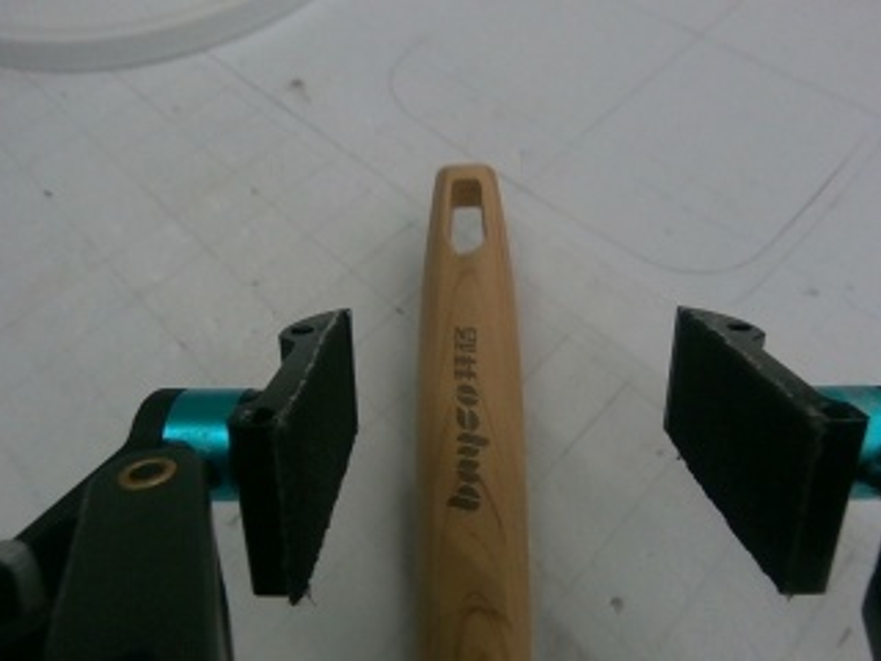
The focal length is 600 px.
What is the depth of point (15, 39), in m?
0.222
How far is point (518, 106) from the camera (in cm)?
20.5
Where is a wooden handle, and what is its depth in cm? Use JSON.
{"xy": [474, 519], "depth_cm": 11.5}
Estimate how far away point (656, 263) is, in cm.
16.9
